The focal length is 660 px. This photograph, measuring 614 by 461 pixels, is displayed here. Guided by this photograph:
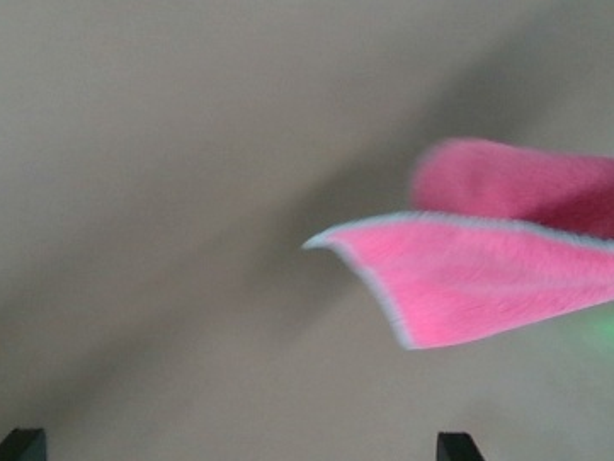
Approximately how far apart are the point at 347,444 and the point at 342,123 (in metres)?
0.285

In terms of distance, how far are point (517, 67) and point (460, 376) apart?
12.85 inches

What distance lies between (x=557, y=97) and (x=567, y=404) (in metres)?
0.349

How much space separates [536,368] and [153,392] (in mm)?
437

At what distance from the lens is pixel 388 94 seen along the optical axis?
580 mm

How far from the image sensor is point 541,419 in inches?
29.19

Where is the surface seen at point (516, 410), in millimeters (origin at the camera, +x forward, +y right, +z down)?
(711, 220, 190)

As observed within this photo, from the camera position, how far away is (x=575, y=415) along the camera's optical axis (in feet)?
2.563

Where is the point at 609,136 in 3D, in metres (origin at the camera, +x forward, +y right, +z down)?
(0.818, 0.373, -0.116)

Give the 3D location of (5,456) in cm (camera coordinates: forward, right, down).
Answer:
(14.5, -6.6, 5.0)

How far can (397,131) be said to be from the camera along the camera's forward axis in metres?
0.586

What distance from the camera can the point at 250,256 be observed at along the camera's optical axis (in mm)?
524

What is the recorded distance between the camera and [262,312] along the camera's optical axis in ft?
1.753

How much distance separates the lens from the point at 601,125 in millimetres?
806

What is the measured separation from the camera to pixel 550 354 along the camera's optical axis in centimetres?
74.5

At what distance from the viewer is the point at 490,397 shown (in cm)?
68.6
